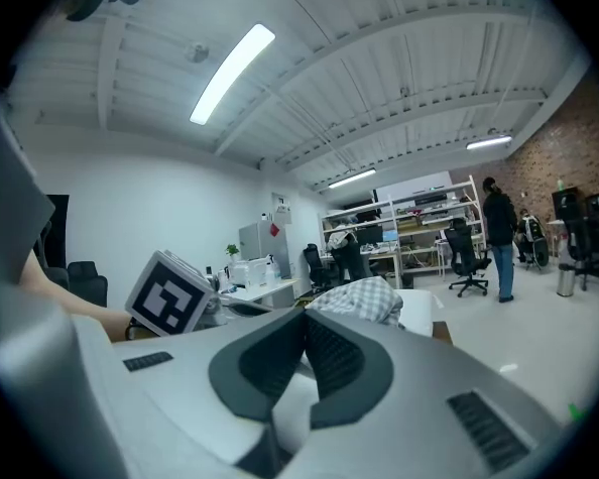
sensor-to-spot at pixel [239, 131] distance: 163 cm
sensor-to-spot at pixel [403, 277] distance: 232 cm
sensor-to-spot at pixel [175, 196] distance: 157 cm
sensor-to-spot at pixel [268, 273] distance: 123 cm
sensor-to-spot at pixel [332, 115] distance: 176 cm
